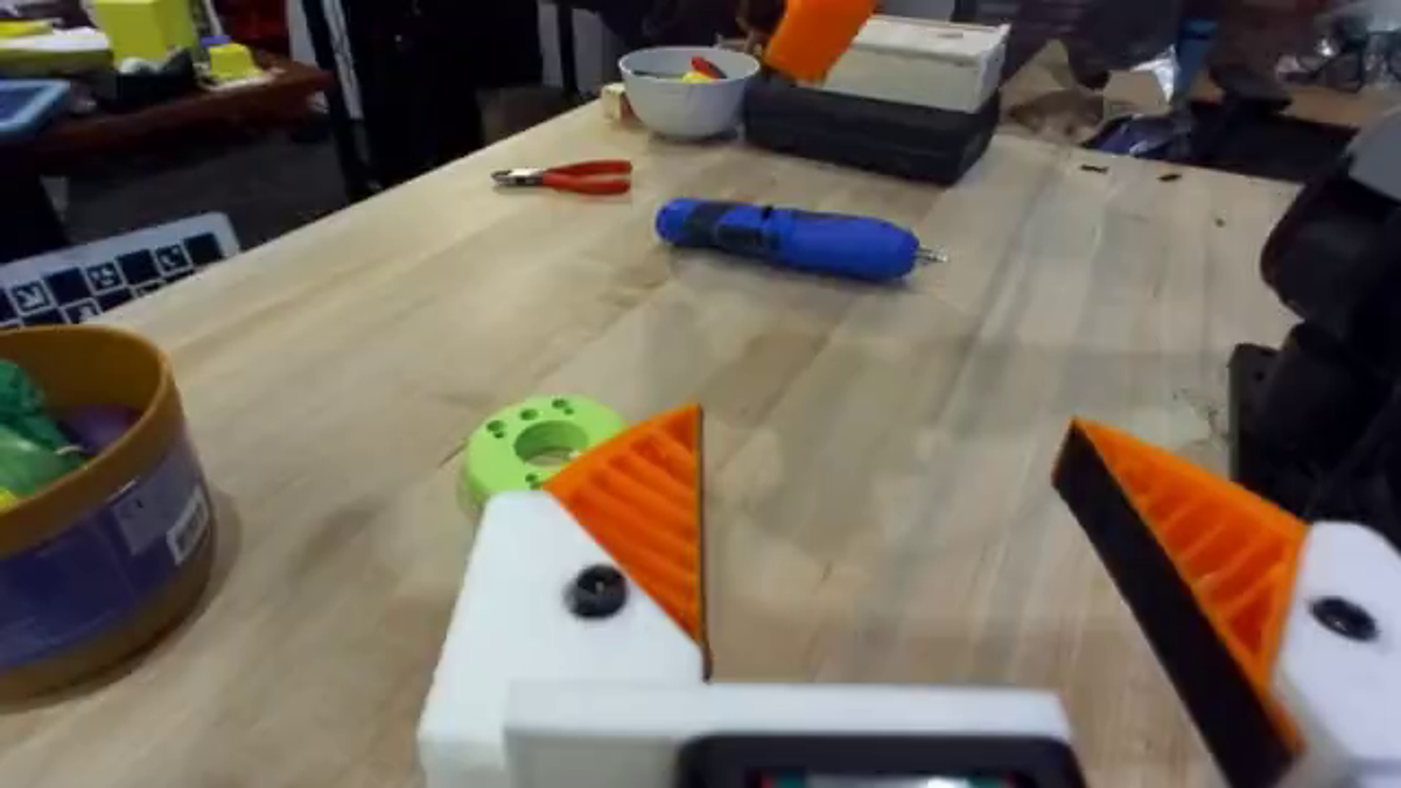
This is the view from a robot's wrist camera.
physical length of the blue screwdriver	22.7 cm
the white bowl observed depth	80.4 cm
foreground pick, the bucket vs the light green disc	the bucket
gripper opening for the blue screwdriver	4.6 cm
